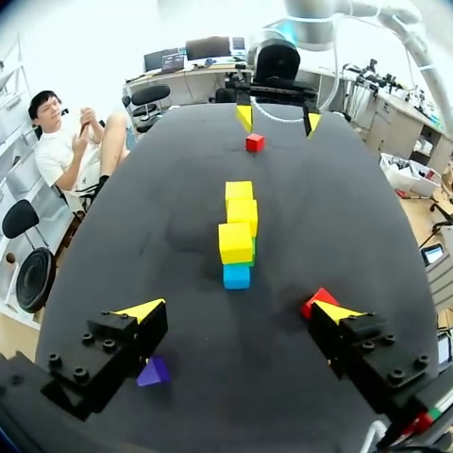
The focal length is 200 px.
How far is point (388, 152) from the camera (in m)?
1.434
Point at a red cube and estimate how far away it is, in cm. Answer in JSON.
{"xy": [254, 142], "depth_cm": 40.8}
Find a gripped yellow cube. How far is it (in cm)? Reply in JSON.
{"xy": [238, 189], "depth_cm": 22.4}
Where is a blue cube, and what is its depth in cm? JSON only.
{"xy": [235, 277], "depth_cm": 22.4}
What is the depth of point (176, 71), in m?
1.798
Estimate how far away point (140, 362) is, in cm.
6.6
